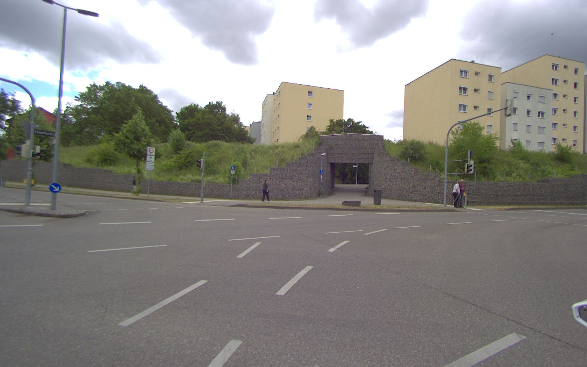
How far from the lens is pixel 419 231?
9.30 metres

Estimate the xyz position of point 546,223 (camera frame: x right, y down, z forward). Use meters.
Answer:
(9.91, 1.44, 11.89)

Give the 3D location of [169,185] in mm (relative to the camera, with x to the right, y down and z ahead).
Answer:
(-12659, -48, 30249)

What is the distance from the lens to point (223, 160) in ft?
113

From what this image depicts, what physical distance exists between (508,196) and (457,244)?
70.8ft

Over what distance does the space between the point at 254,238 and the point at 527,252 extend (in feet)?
21.1

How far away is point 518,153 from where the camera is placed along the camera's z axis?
31139 millimetres

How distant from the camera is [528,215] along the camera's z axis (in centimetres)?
1471

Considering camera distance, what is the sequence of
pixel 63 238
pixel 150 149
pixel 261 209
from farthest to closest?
pixel 150 149, pixel 261 209, pixel 63 238

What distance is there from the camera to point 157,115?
71.8 m

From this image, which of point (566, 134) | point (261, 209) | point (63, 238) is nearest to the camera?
point (63, 238)

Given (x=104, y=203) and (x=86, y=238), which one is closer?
(x=86, y=238)

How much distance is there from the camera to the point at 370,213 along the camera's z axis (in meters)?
13.8

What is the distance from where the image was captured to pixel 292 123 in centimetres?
6651

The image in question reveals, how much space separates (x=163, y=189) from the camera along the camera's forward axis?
30453mm

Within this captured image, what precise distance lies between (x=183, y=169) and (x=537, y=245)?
32.1 m

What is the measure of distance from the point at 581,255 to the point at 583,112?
74.8 metres

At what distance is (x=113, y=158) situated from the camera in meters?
39.2

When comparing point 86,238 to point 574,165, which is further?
point 574,165

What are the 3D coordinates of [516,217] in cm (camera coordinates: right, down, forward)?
(999, 140, 1364)

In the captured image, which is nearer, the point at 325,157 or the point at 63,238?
the point at 63,238

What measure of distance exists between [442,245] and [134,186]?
96.5 ft

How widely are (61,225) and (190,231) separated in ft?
13.1
